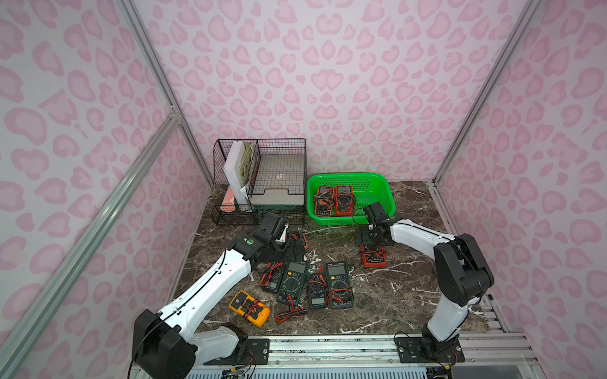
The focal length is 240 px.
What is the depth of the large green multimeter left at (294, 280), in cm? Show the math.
Real size ≈ 9.4 cm
Edge pixels: (281, 278), (306, 283)
Size in pixels = √((306 − 281)² + (283 − 278)²) = 25 px
Distance = focal length × real size ÷ size in pixels = 240 × 9.4 ÷ 25 = 90.2 cm
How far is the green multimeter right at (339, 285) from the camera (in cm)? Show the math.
Real size ≈ 16.7 cm
Edge pixels: (337, 262), (341, 308)
Size in pixels = √((341 − 337)² + (308 − 262)²) = 46 px
Distance = focal length × real size ÷ size in pixels = 240 × 16.7 ÷ 46 = 87.1 cm
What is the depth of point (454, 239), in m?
0.533
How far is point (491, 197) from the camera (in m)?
0.921
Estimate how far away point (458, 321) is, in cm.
58.1
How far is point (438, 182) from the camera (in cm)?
125.5
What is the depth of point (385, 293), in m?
0.869
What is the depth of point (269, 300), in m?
0.858
